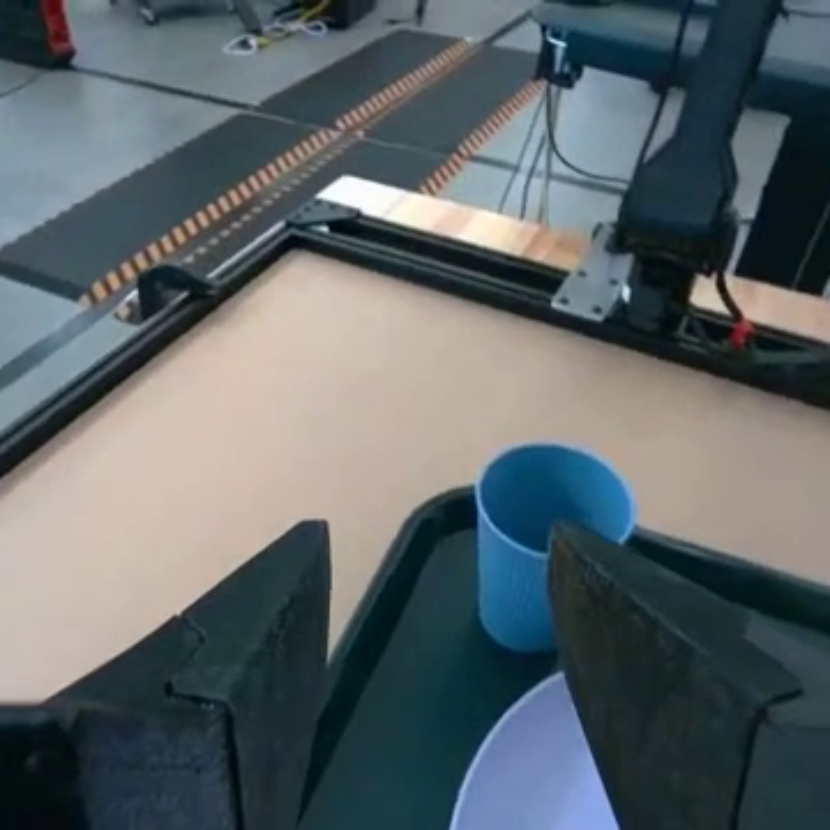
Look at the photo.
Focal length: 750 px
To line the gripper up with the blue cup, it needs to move 10 centimeters to the right.
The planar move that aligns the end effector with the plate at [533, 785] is 7 centimeters to the right and 25 centimeters down.
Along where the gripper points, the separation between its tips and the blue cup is 33 centimeters.
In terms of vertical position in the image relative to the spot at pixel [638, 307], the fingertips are further down.
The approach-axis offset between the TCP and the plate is 20 centimeters.
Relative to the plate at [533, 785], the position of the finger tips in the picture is higher.
